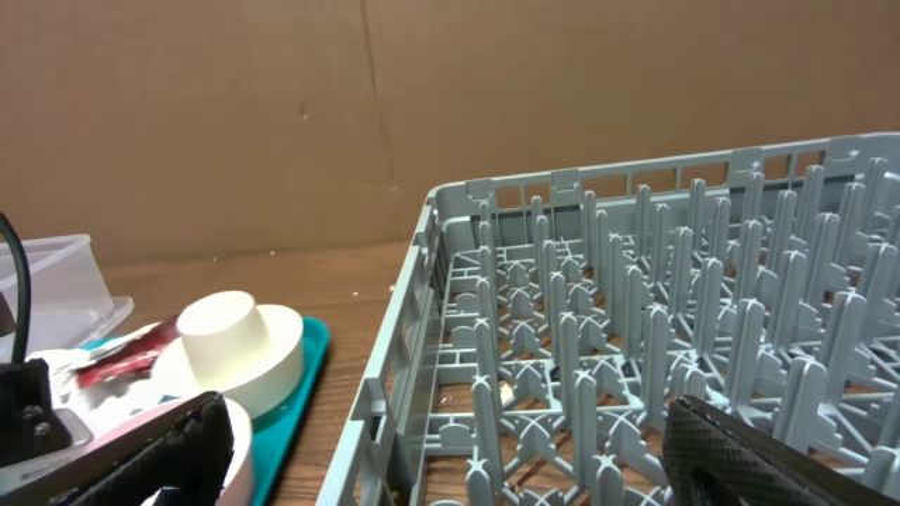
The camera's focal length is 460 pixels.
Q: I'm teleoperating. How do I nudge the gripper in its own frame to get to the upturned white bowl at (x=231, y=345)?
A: left by 163mm, down by 135mm and forward by 208mm
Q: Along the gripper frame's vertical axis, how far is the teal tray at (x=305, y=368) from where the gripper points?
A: down by 188mm
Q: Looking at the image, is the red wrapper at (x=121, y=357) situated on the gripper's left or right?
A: left
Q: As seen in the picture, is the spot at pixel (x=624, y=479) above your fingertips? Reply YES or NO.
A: NO
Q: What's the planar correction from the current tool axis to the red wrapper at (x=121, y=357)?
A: left by 288mm and down by 180mm
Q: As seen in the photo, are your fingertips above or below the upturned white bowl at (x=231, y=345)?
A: below
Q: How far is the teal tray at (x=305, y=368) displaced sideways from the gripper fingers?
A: left by 124mm
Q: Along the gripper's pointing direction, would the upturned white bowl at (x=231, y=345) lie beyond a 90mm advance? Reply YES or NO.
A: YES
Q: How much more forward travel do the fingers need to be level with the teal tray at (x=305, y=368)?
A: 247mm
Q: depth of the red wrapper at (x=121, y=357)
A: 399mm
